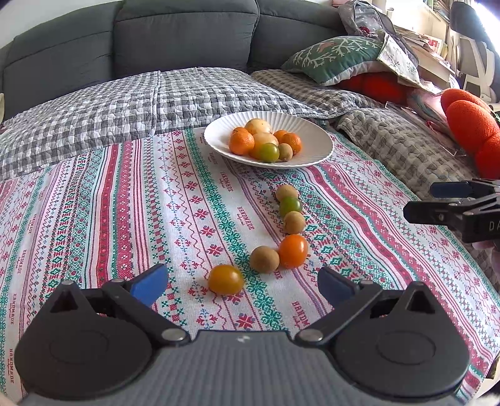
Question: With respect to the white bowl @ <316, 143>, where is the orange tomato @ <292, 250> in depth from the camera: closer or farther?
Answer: closer

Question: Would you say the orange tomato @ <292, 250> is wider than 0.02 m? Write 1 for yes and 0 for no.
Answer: 1

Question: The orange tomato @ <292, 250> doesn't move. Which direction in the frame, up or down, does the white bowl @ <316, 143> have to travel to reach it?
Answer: down

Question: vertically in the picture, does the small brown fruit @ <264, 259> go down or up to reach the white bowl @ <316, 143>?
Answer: up

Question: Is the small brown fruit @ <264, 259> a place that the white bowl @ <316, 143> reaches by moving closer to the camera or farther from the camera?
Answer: closer

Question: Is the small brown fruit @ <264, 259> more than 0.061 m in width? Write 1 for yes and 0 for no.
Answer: 0

